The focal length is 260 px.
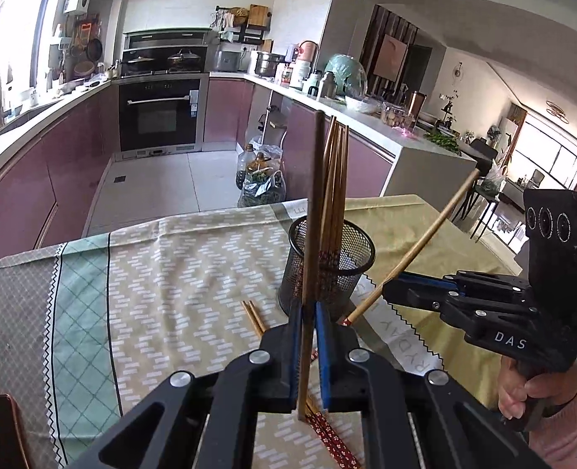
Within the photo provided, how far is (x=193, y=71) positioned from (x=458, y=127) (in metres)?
5.12

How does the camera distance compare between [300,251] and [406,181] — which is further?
[406,181]

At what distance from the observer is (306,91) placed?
1.34 metres

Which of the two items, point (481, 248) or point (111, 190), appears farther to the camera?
point (111, 190)

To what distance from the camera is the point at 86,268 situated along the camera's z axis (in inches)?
10.52

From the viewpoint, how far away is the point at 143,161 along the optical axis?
2057 millimetres

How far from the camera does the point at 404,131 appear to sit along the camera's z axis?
88.0 centimetres

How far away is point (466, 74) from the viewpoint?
11.297 feet

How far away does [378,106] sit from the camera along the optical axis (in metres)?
1.04

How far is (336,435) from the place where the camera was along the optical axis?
0.585 feet

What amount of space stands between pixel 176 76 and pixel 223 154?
0.92 metres

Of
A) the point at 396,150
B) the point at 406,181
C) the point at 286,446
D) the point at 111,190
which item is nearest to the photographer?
the point at 286,446

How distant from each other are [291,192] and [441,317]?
1.41 meters

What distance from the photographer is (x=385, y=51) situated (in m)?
2.81

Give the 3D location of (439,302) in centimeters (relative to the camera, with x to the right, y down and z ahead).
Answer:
(9.7, 4.4, 14.1)

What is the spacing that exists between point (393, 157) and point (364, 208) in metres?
0.38

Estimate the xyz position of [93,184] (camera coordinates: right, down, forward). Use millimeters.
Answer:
(-1391, -359, 1411)
